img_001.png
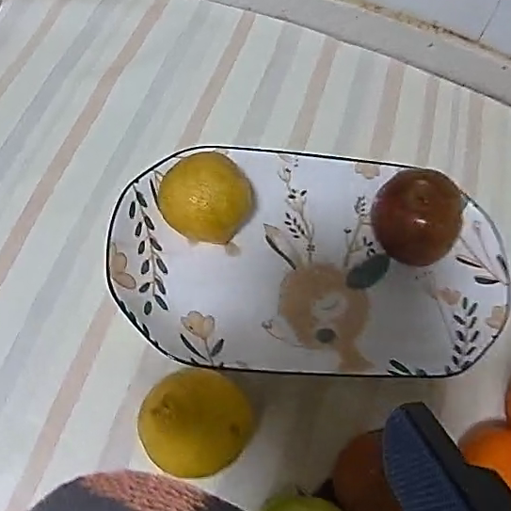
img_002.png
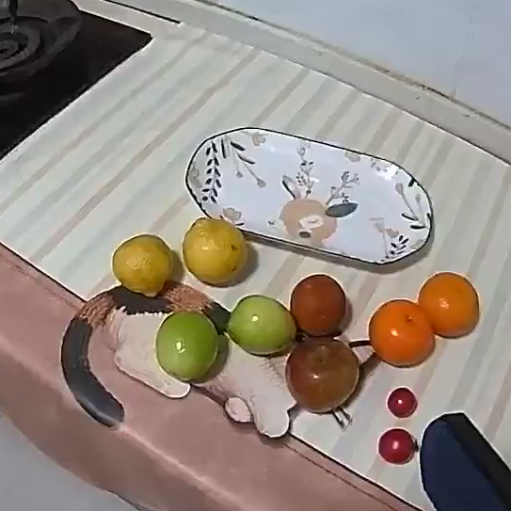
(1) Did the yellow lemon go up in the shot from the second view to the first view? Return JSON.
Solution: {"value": "no"}
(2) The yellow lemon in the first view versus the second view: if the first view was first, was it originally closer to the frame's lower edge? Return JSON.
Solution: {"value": "yes"}
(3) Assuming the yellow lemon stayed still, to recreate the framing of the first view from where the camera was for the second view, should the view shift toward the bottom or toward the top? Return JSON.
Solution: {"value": "toward the top"}
